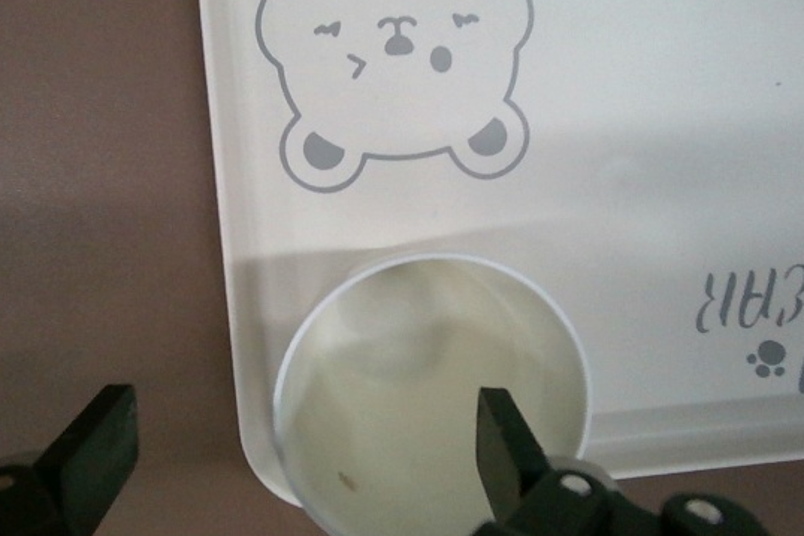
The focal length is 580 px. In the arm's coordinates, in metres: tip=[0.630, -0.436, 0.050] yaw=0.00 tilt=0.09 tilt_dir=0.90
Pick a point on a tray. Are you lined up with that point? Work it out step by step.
Tray: at (695, 61)
Going straight down, the gripper lands at: (306, 397)
Error right in the picture ≈ 0.151 m
Error up in the picture ≈ 0.112 m
Picture right, in the arm's axes = (cos(yaw), sin(yaw)) = (cos(0.00), sin(0.00)) = (1.000, 0.000)
Picture up, in the arm's axes = (-sin(yaw), cos(yaw)) = (0.000, 1.000)
Move = error right × picture right + error up × picture up = 0.151 × (1.000, 0.000) + 0.112 × (0.000, 1.000) = (0.151, 0.112) m
Goal = tip + move = (0.630, -0.436) + (0.151, 0.112) = (0.781, -0.324) m
Distance to move = √(0.151² + 0.112²) = 0.188 m
Lined up (within 0.02 m)? 0.188 ≥ 0.02, so no
